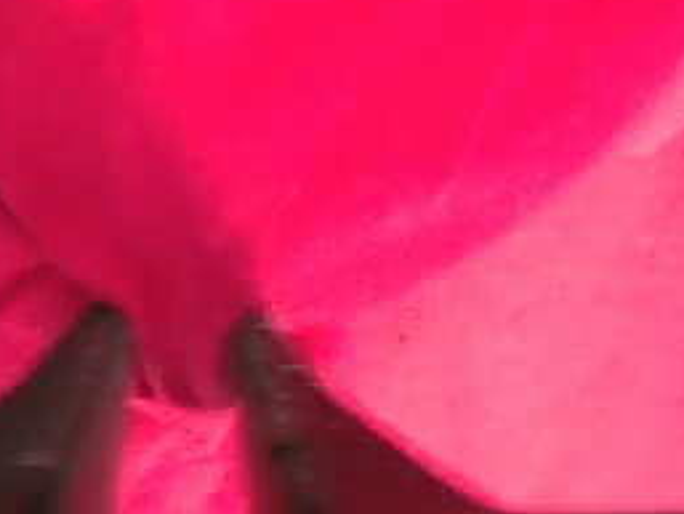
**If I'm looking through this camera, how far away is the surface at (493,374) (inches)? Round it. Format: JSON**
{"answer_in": 8}

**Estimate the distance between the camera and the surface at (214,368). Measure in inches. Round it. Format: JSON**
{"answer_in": 6}

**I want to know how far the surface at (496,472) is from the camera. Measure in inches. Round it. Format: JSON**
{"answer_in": 9}

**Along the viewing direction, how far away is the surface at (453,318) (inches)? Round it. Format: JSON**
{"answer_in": 7}

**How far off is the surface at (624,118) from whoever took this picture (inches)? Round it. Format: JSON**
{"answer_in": 7}

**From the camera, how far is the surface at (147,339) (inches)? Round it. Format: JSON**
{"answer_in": 6}

